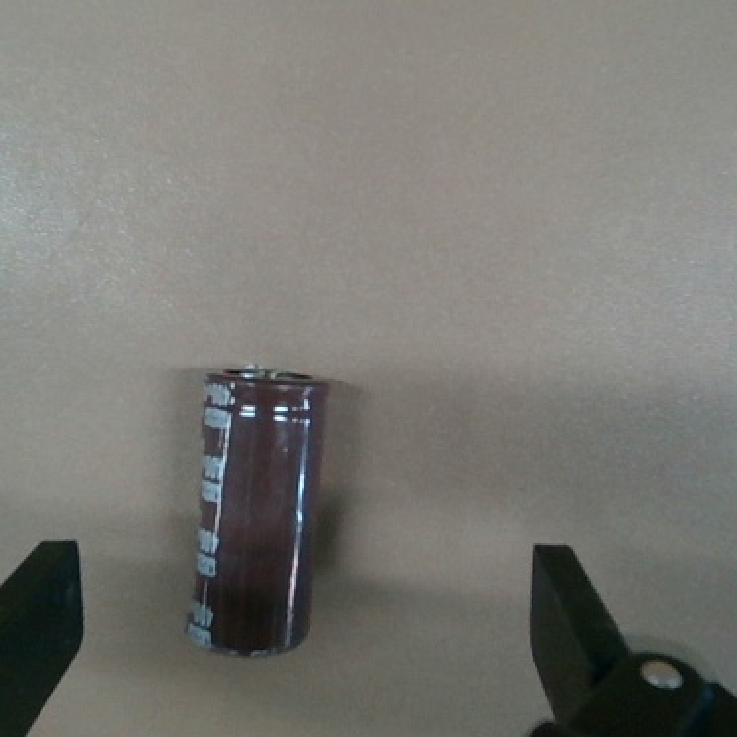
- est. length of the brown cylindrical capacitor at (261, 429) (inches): 2.5
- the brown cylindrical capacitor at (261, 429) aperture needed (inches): 1.0
